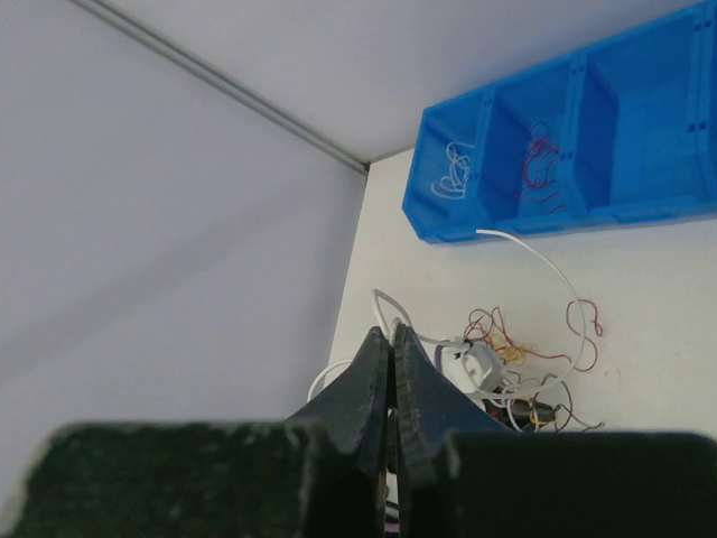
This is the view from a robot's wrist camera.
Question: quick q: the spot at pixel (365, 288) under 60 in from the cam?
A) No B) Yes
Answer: B) Yes

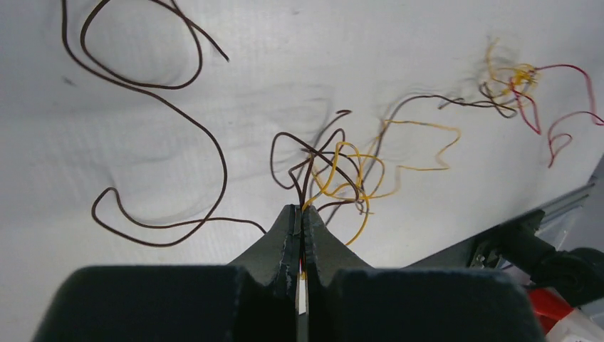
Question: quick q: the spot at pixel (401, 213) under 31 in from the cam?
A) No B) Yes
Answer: B) Yes

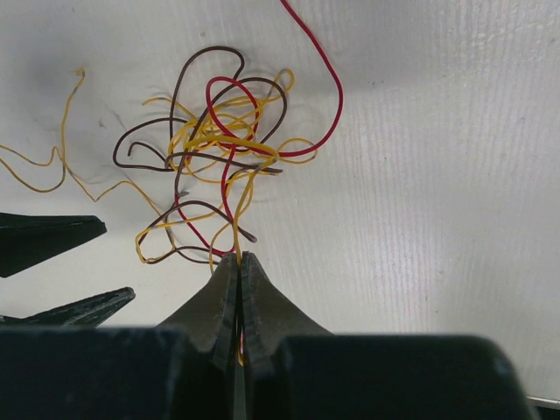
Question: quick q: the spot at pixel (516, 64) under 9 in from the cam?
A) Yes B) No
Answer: A) Yes

